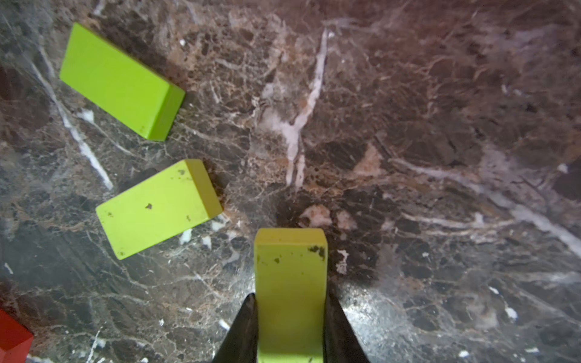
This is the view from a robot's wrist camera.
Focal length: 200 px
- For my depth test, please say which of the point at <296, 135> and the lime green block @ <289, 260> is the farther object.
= point at <296, 135>
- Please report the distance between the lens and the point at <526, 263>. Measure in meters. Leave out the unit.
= 0.093
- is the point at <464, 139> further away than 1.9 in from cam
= Yes
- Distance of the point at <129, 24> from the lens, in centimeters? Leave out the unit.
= 11.1
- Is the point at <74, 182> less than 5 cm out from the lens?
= No
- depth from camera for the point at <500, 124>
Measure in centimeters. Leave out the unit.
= 8.9
